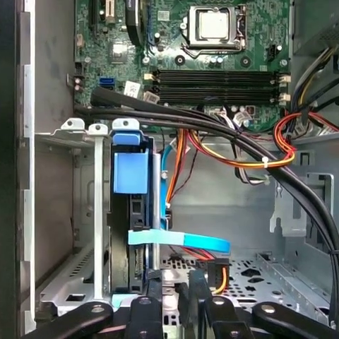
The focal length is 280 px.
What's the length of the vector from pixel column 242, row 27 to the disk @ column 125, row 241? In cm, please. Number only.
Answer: 27.5
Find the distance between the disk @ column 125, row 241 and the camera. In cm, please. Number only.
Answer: 18.4
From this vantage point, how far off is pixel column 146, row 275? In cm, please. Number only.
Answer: 19.1
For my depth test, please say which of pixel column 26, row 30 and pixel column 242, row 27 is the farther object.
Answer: pixel column 242, row 27
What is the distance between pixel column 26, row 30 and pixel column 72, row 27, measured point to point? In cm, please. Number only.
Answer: 16.5
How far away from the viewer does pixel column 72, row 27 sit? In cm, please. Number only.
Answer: 31.1
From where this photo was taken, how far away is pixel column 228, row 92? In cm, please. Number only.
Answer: 31.7
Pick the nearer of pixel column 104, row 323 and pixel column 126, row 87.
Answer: pixel column 104, row 323
